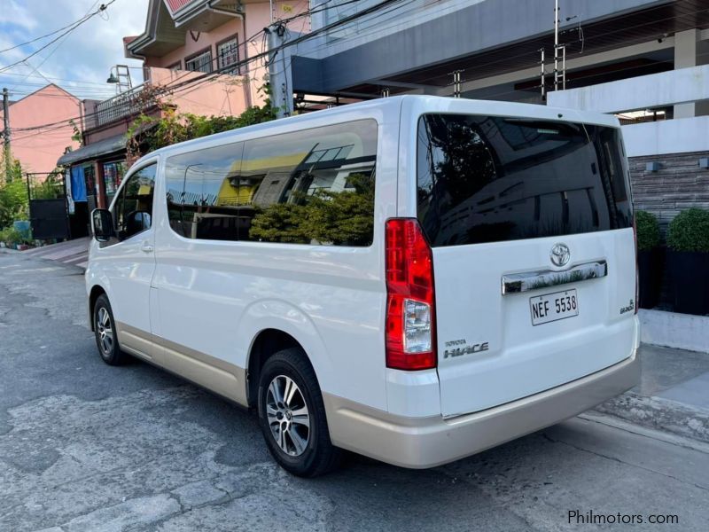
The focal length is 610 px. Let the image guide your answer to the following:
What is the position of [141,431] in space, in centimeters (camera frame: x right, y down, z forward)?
(-160, 124, 455)

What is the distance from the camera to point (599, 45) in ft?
35.5

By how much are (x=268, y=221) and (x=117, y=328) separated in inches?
114

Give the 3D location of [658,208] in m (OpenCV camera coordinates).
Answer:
(3.36, -0.63, 6.70)

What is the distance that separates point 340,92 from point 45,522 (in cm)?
1306

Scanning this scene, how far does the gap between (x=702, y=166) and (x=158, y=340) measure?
559 centimetres

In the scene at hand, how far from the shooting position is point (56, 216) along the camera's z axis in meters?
22.4

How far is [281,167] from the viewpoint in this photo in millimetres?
3695

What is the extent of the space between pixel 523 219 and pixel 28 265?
17.6 m

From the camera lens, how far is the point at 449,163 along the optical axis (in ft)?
9.75

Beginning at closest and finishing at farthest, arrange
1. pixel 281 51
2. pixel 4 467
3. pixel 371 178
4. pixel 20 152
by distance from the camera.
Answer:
pixel 371 178
pixel 4 467
pixel 281 51
pixel 20 152

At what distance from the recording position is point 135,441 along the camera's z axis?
14.3 feet

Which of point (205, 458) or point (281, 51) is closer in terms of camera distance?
point (205, 458)

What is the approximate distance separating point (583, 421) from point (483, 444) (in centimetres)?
197

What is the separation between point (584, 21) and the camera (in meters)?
9.18

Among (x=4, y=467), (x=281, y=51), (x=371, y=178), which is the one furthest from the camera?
(x=281, y=51)

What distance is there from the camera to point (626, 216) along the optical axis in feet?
12.5

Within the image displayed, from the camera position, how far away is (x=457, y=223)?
9.66 feet

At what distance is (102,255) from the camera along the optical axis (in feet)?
19.9

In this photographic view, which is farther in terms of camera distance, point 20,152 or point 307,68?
point 20,152

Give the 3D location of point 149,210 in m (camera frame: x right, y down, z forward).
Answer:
(-1.76, -0.48, 5.23)

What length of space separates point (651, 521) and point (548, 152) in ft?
6.64

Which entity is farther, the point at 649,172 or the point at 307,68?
the point at 307,68
